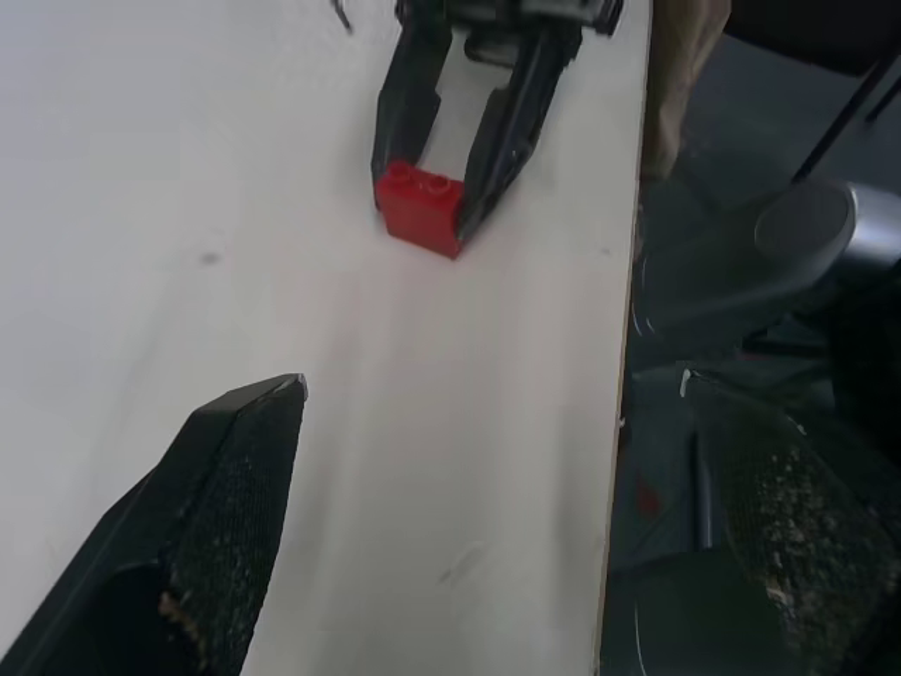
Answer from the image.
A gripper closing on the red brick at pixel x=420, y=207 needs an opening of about 3.5 centimeters.
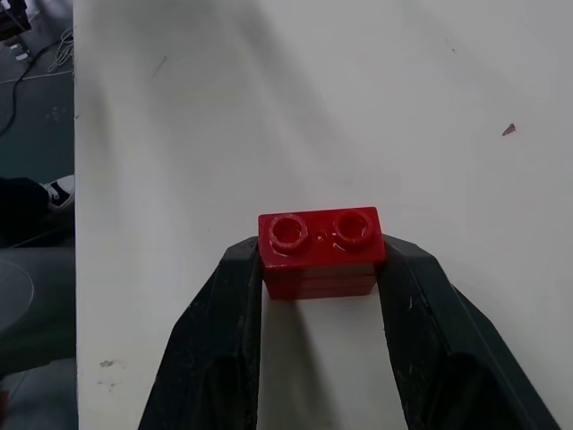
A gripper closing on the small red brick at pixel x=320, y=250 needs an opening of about 3.0 centimeters.
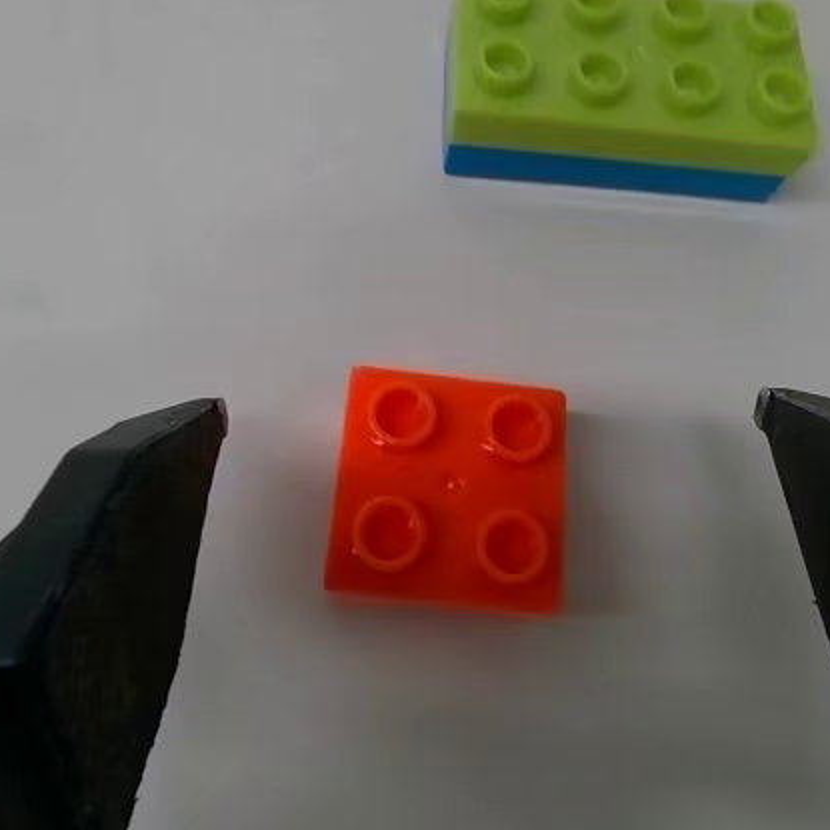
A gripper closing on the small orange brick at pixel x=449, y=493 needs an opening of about 2.9 centimeters.
